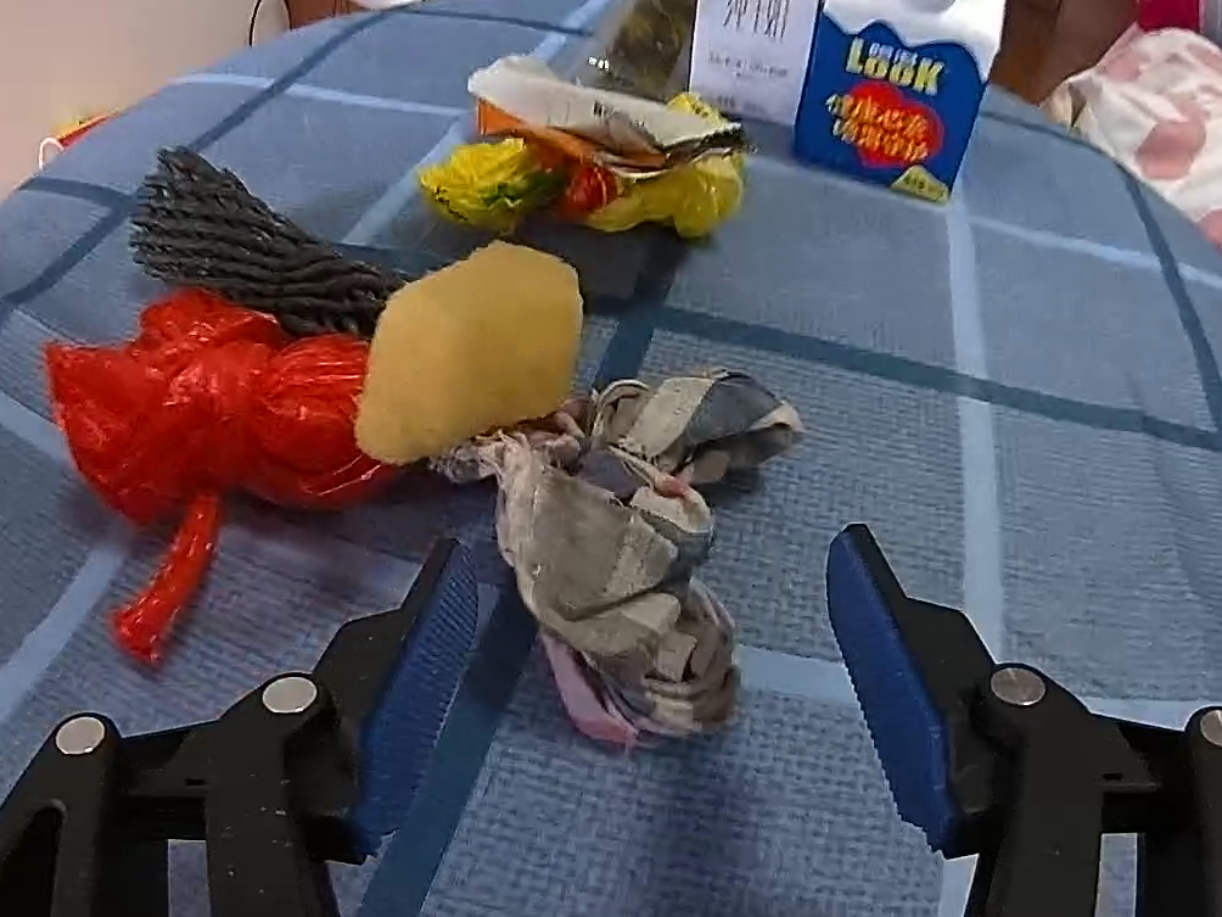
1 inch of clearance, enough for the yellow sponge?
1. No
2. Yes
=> 1
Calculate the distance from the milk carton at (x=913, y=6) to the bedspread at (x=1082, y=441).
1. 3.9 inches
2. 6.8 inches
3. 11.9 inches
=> 2
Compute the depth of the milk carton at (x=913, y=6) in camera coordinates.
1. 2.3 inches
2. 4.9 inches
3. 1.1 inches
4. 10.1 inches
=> 4
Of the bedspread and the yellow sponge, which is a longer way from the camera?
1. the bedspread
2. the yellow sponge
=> 1
